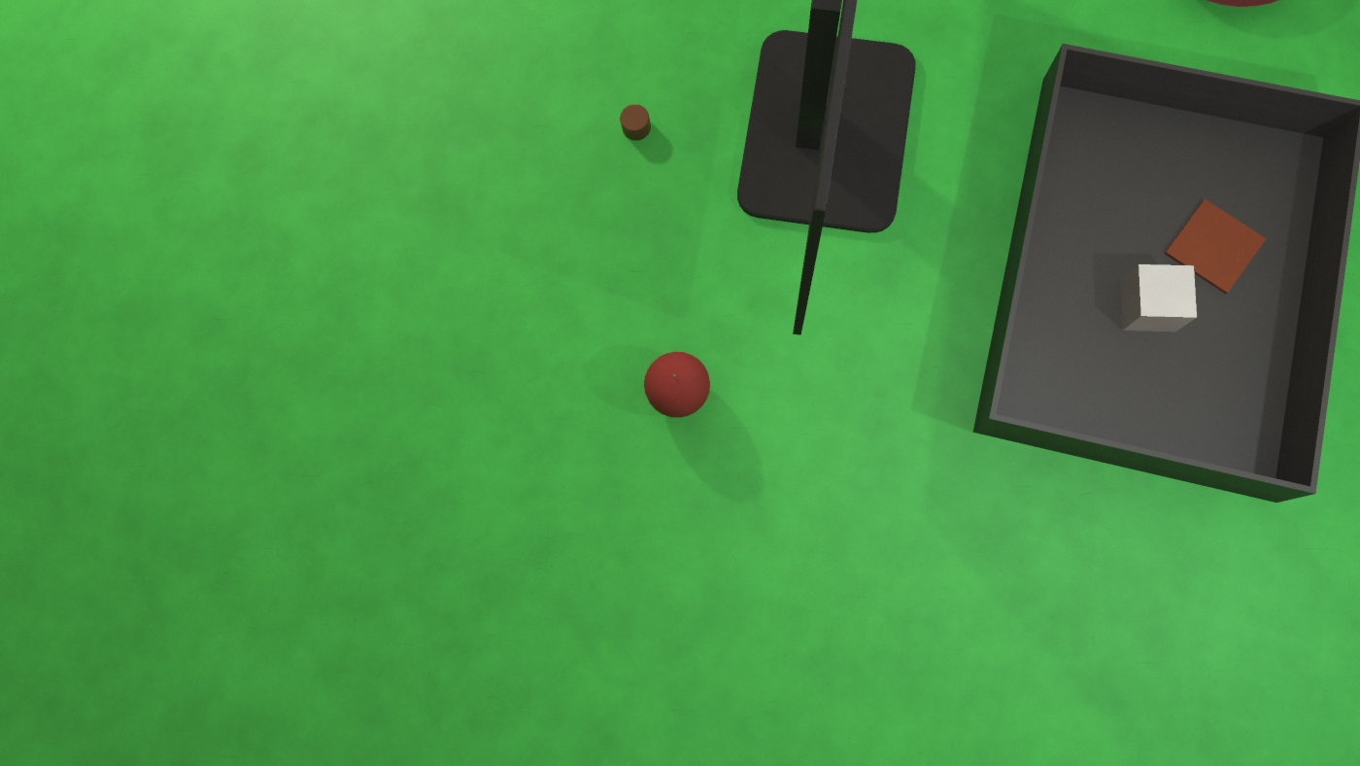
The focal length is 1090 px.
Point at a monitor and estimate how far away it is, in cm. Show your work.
Position in the image: (860, 139)
Opposite edges: (743, 155), (900, 178)
Size in the image = √((900 - 743)² + (178 - 155)²) = 159 px
True size ≈ 16.9 cm
Depth = focal length × true size / size in the image = 1090 × 16.9 / 159 = 115.9 cm
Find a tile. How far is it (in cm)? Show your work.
Position in the image: (1215, 246)
Opposite edges: (1184, 225), (1245, 266)
Size in the image = √((1245 - 1184)² + (266 - 225)²) = 73 px
True size ≈ 7.4 cm
Depth = focal length × true size / size in the image = 1090 × 7.4 / 73 = 110.5 cm
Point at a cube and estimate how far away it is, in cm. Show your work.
Position in the image: (1158, 297)
Opposite edges: (1158, 264), (1158, 330)
Size in the image = 330 - 264 = 66 px
True size ≈ 6.5 cm
Depth = focal length × true size / size in the image = 1090 × 6.5 / 66 = 107.3 cm
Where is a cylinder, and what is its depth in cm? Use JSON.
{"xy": [635, 121], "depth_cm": 117.0}
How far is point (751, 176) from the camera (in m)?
1.16
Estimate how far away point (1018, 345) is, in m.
1.11
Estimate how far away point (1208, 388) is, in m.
1.09
